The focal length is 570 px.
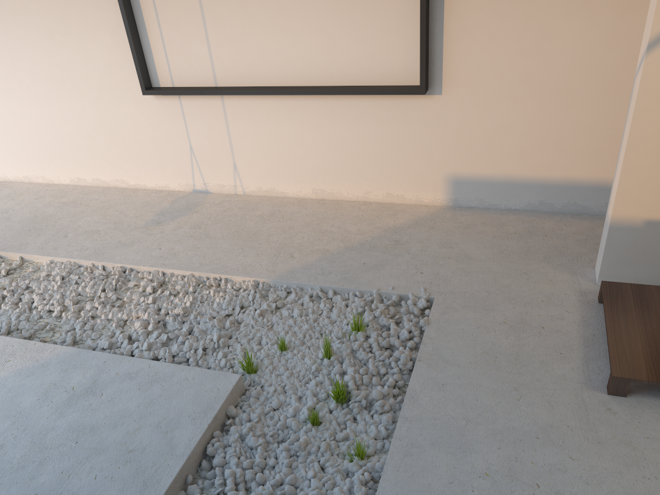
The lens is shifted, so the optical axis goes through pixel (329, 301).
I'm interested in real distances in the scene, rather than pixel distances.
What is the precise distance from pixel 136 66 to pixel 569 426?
343 centimetres

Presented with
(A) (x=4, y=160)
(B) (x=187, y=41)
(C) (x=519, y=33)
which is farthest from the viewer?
(A) (x=4, y=160)

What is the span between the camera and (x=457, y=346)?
2605 millimetres

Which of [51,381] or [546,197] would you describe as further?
[546,197]

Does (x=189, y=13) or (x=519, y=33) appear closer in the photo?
(x=519, y=33)

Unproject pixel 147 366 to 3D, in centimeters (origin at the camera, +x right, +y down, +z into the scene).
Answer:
(-83, 30, 258)

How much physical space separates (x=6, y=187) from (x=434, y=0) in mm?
3765

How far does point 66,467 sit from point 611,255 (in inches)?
103

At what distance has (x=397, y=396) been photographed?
8.04 ft

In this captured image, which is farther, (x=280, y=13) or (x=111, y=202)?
(x=111, y=202)

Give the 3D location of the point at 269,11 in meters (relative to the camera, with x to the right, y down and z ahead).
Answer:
(-0.36, -1.75, 3.43)

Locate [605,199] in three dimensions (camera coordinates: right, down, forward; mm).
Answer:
(1675, -619, 3459)

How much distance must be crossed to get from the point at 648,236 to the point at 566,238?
650 mm

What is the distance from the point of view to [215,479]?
208cm

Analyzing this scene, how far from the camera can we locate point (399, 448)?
7.04 ft

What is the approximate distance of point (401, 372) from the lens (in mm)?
2537

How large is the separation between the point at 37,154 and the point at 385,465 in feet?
13.4

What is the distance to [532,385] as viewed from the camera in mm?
2360

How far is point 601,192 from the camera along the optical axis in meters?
3.44

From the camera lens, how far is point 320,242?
353 cm

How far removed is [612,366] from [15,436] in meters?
2.41

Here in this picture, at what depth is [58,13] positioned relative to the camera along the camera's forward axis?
12.8 feet

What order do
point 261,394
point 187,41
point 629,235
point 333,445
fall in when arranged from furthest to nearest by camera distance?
point 187,41 > point 629,235 > point 261,394 > point 333,445
